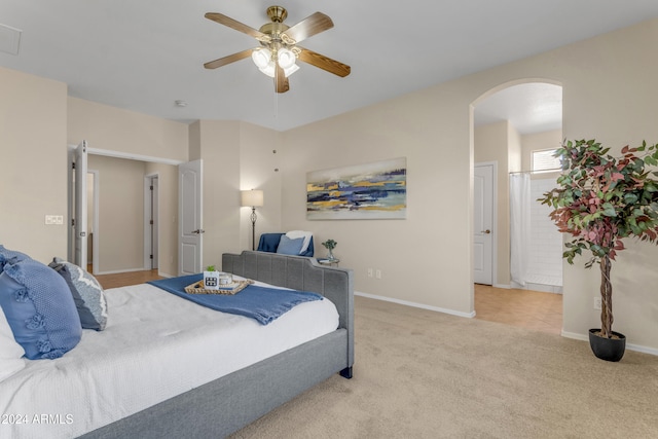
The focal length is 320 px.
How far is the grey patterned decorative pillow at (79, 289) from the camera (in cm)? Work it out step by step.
Edges: (59, 257), (98, 331)
True size ≈ 42.2 cm
Apparent size = √((98 − 59)² + (331 − 257)²) = 84 px
Distance from the camera = focal length × true size / apparent size = 320 × 42.2 / 84 = 160.8 cm
